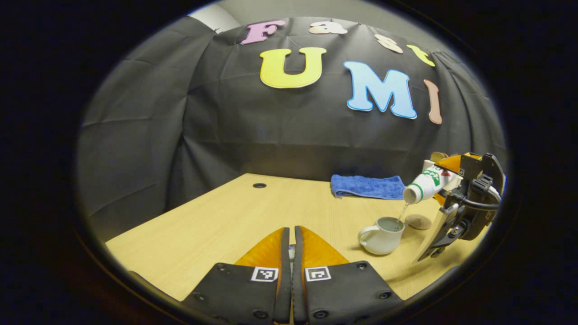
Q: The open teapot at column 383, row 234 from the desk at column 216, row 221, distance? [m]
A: Estimated: 0.373 m.
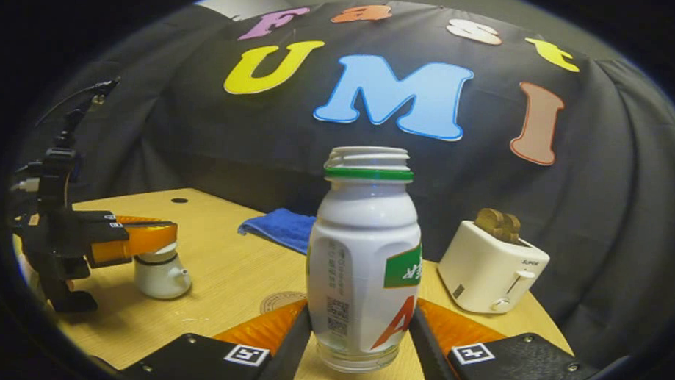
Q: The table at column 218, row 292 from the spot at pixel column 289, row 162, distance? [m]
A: Estimated: 0.411 m.
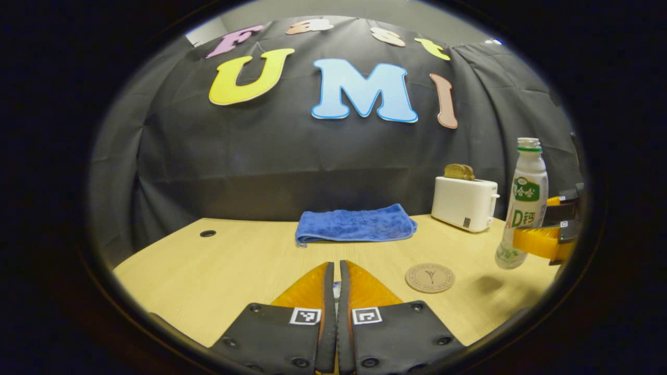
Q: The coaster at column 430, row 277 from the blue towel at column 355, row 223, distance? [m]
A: Estimated: 0.293 m.
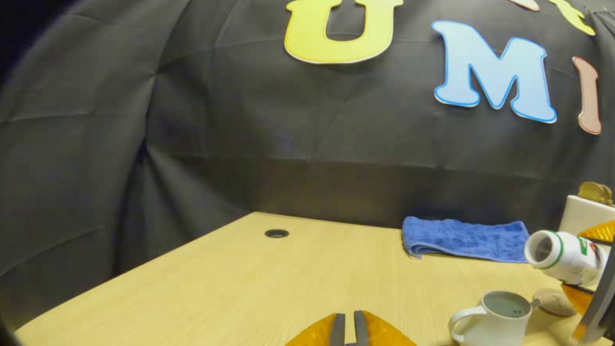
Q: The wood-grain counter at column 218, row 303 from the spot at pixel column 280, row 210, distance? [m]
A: Estimated: 0.481 m.
